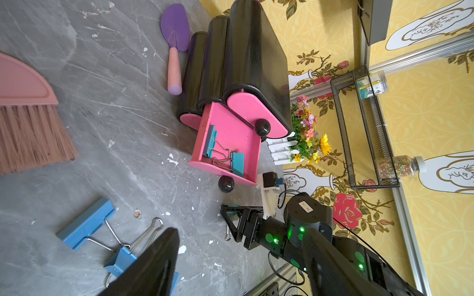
Q: To slide the purple trowel at (175, 25) toward the pink hand broom at (48, 144), which way should I push it, left or right, from the camera's view?
A: left
Q: To shift the view from the purple trowel at (175, 25) toward the pink hand broom at (48, 144), should the camera pan left or right?
A: left
